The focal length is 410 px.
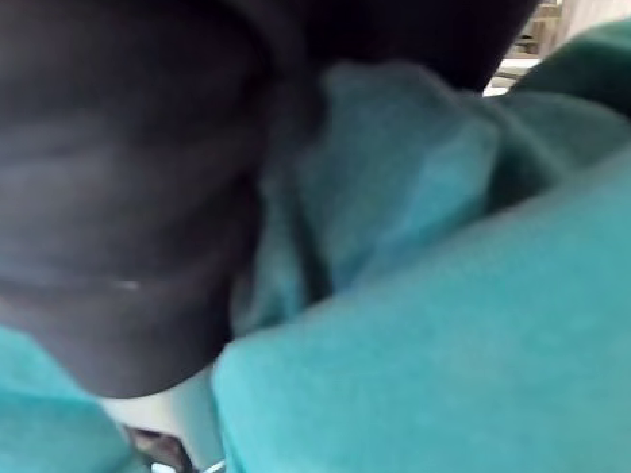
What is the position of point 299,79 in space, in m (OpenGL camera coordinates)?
(-0.002, 0.020, -0.054)

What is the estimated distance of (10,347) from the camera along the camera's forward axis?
0.237ft

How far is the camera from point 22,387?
0.074m

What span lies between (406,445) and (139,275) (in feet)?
0.131

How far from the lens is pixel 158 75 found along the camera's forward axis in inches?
1.53

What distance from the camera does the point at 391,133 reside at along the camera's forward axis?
0.190 feet

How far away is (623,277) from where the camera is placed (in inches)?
1.84

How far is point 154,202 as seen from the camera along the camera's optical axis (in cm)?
4.4

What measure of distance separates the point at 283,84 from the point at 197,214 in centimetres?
1.9

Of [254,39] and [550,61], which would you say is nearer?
[254,39]

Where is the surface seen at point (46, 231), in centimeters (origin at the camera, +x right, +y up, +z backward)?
(-2.8, 0.0, -4.4)

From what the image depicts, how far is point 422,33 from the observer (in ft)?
0.252

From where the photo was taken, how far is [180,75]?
0.132 feet

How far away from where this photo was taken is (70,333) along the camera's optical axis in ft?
0.177

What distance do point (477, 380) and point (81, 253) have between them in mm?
50

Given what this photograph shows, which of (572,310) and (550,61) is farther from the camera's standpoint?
(550,61)

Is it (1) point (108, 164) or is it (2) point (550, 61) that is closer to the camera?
(1) point (108, 164)

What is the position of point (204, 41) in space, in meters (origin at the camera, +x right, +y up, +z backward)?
(-0.011, 0.018, -0.041)

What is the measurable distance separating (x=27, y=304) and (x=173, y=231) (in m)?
0.023
